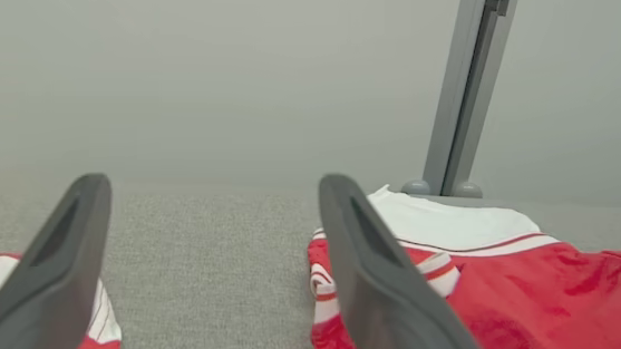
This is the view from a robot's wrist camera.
Operator: Give me the range from the camera to the spot at x=193, y=270.
Robot: 0.332 metres
Operator: Give me the range from the camera to the spot at x=191, y=338.
Robot: 0.280 metres
Operator: Give me the range from the camera to the spot at x=188, y=146.
Robot: 0.727 metres
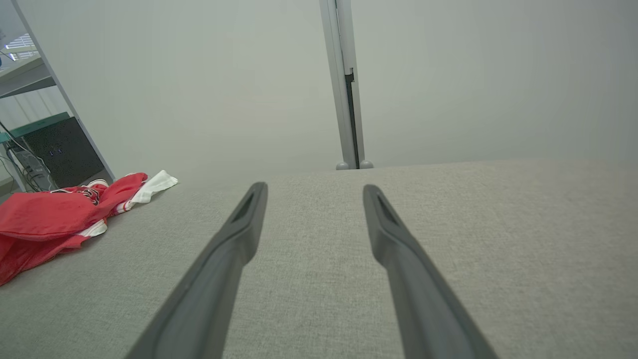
Operator: Give me the range from the camera to the spot at x=309, y=225.
Robot: 0.301 metres
Operator: Give me the range from the camera to the spot at x=184, y=110.
Robot: 0.758 metres
Operator: Give me the range from the camera to the spot at x=92, y=263.
Robot: 0.314 metres
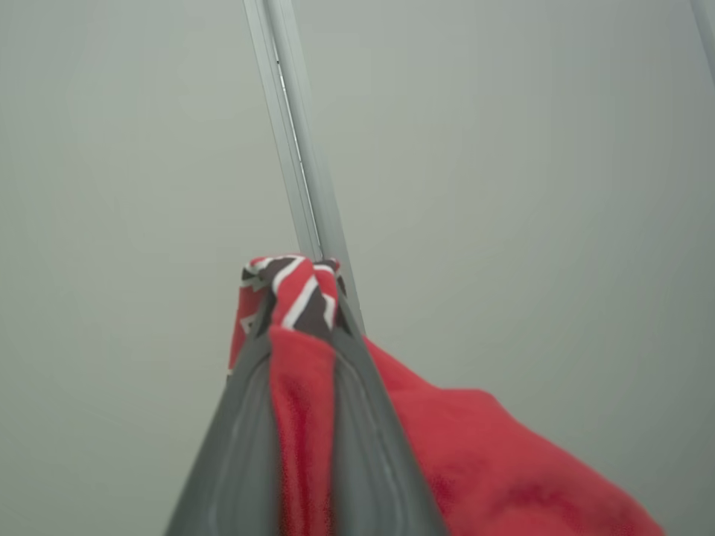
Operator: Give me the range from the camera to the spot at x=457, y=351.
Robot: 0.596 metres
Operator: Give me the range from the camera to the spot at x=619, y=323.
Robot: 0.740 metres
Operator: Give me the range from the camera to the spot at x=529, y=19.
Robot: 0.622 metres
